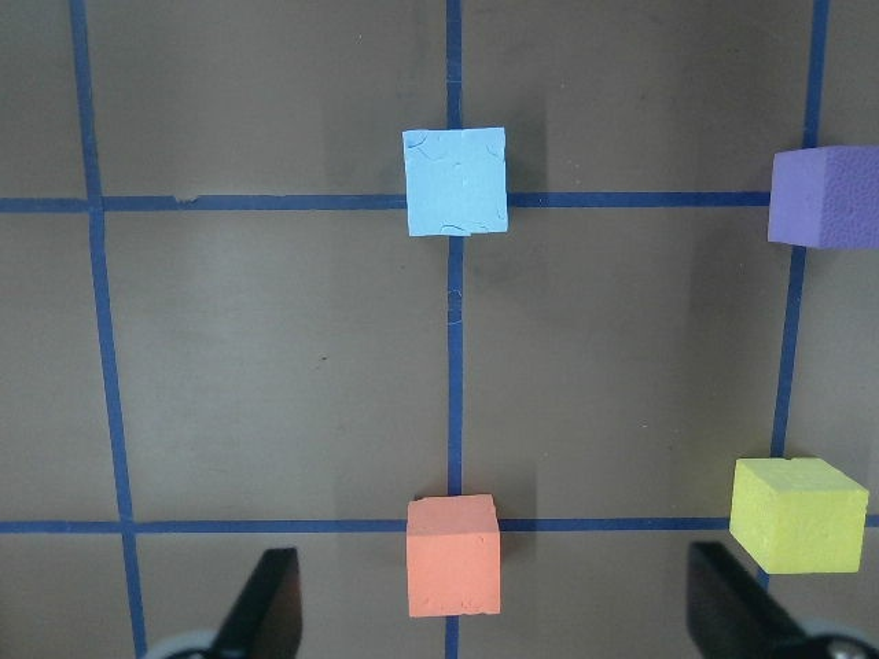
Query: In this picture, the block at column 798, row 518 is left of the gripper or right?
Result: right
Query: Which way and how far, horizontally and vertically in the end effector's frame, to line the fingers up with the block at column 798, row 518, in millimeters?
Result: right 222 mm, down 90 mm
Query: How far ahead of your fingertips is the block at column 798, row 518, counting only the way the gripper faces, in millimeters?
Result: approx. 250 mm
